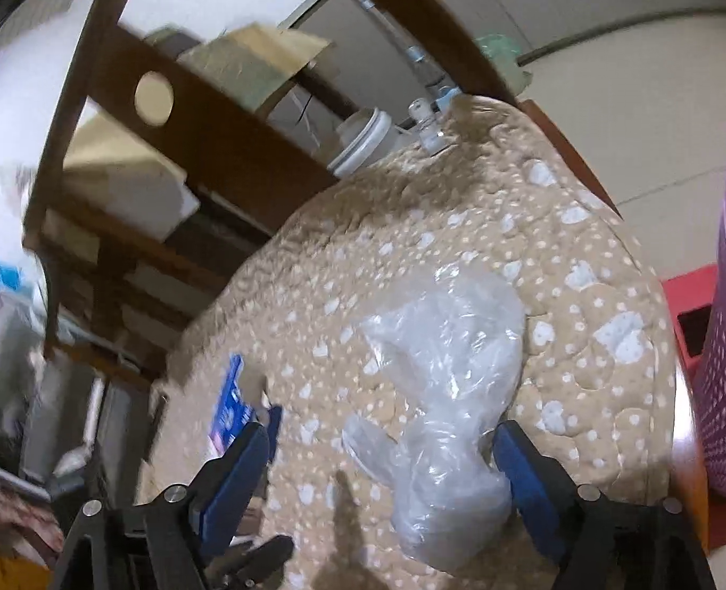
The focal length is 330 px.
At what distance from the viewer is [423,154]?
0.240 m

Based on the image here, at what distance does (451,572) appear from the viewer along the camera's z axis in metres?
0.081

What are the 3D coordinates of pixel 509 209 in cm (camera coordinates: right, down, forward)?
(7.2, -4.5, 14.9)

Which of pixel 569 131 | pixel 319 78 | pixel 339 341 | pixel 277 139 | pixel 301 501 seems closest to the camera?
pixel 301 501

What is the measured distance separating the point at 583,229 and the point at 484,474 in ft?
0.327

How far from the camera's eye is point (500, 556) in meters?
0.074

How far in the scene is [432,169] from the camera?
22.5cm

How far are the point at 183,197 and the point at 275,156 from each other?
0.178 meters

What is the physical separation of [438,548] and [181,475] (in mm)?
377

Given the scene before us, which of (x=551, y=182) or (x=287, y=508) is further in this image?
(x=287, y=508)

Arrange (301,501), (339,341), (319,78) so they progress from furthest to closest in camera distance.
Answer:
(319,78), (339,341), (301,501)

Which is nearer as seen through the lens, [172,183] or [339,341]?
[339,341]

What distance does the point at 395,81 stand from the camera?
1155 millimetres

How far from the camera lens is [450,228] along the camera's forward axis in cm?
17.9

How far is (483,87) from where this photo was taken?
168 millimetres

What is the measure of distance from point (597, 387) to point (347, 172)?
76.2cm

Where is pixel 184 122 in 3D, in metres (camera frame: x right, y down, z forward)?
(-0.148, -0.148, 0.216)

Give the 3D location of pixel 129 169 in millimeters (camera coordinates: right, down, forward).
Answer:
(-267, -152, 284)

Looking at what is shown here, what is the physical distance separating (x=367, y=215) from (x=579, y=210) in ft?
0.571

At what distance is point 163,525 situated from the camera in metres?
0.050

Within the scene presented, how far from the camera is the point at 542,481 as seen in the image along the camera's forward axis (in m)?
0.065

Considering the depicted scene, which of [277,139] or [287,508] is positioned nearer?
[287,508]

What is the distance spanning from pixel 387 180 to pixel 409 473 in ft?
0.713
